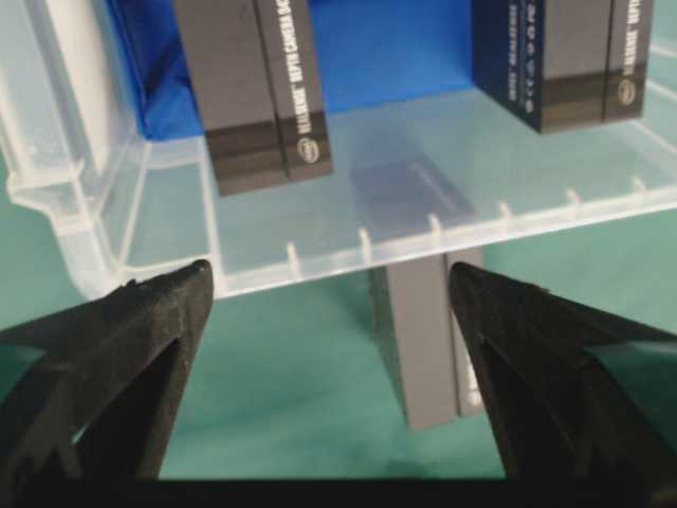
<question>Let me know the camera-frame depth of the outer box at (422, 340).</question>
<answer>That's 39.5 cm.</answer>
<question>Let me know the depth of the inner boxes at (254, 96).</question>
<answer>That's 28.3 cm.</answer>
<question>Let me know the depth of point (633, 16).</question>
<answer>That's 29.6 cm.</answer>
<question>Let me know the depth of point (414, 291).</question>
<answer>That's 37.9 cm.</answer>
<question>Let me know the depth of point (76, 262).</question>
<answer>That's 25.3 cm.</answer>
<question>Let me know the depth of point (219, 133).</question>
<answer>That's 28.8 cm.</answer>
